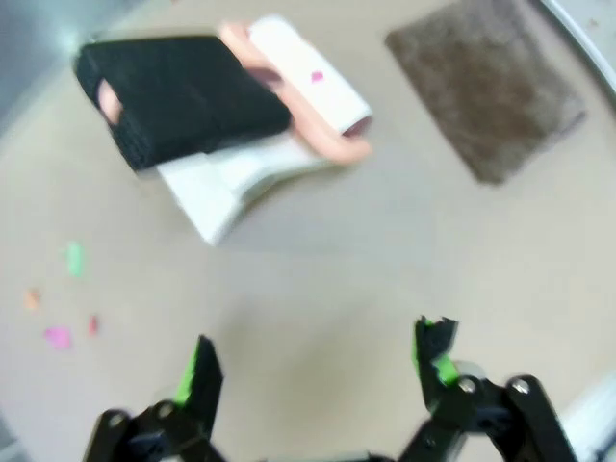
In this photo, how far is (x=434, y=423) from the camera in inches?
3.16

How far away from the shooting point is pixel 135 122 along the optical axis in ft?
0.354

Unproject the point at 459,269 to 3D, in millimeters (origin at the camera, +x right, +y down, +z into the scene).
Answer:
(119, 17, 267)

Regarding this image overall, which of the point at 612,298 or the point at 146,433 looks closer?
the point at 146,433

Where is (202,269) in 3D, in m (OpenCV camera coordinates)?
(-0.088, 0.016, 0.262)

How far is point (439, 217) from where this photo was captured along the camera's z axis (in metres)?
0.268

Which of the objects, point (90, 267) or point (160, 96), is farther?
point (90, 267)

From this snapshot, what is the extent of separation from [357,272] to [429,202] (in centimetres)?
8.2

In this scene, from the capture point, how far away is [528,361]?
0.268 meters

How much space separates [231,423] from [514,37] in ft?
1.477

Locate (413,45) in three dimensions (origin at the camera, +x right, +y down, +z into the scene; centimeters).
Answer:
(8.6, -17.6, 25.8)

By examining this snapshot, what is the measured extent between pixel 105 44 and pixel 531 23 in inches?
15.94

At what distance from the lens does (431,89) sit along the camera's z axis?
0.848ft

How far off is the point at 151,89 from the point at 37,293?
0.872ft

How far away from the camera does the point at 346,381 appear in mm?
264

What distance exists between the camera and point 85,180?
0.858ft

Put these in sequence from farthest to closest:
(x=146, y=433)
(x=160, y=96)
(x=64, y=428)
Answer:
1. (x=64, y=428)
2. (x=160, y=96)
3. (x=146, y=433)

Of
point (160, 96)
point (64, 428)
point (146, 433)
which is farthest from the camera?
point (64, 428)

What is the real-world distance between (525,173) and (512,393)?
0.253 m

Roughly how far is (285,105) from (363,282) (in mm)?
148

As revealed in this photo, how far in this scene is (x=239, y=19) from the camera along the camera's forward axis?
0.269 meters

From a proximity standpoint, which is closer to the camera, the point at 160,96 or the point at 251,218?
the point at 160,96

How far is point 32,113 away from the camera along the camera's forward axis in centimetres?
26.1
